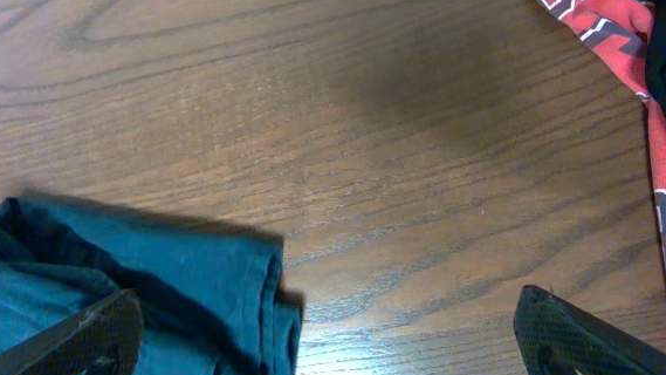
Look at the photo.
point (71, 224) camera depth = 0.259 m
point (633, 192) camera depth = 0.202 m
point (136, 338) camera depth = 0.093 m
point (654, 118) camera depth = 0.195 m
point (399, 233) camera depth = 0.224 m
point (625, 175) camera depth = 0.203 m
point (515, 197) depth from viewpoint = 0.213 m
